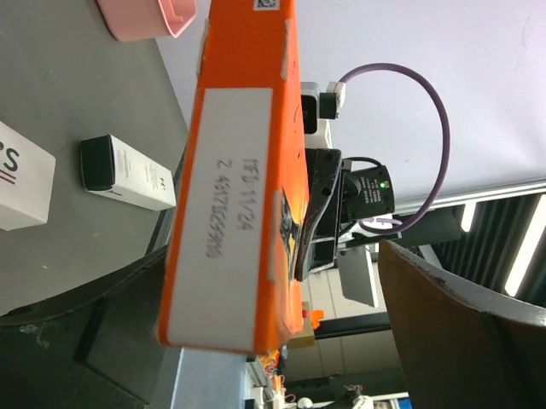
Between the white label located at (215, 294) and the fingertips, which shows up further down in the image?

The white label located at (215, 294) is further down in the image.

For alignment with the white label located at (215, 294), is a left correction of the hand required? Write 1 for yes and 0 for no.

1

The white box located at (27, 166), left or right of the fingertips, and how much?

Approximately 18.0 cm left.

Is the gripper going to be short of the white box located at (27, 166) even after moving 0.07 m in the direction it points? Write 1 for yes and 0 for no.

1

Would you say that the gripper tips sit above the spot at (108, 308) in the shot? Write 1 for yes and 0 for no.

1.

